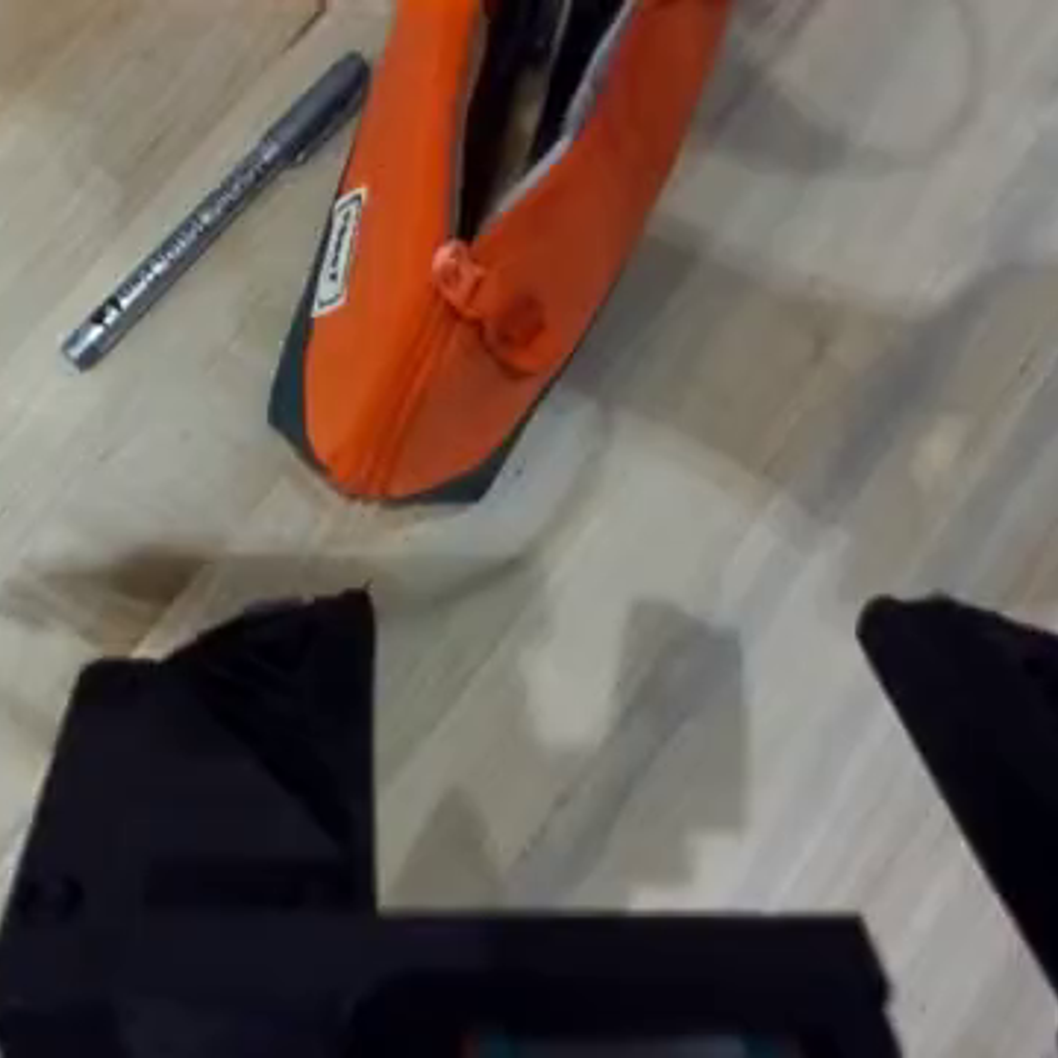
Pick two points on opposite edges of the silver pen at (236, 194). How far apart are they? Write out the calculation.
Real size ≈ 14.4 cm
Edge pixels: (69, 362), (366, 65)
Apparent size = √((366 - 69)² + (362 - 65)²) = 420 px
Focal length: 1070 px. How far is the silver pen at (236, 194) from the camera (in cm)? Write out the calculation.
Depth = focal length · real size / apparent size = 1070 · 14.4 / 420 = 36.7 cm
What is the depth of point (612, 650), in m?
0.36
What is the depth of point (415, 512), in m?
0.35
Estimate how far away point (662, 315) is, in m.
0.37
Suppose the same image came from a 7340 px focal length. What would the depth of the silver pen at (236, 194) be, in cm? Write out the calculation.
Depth = focal length · real size / apparent size = 7340 · 14.4 / 420 = 251.7 cm
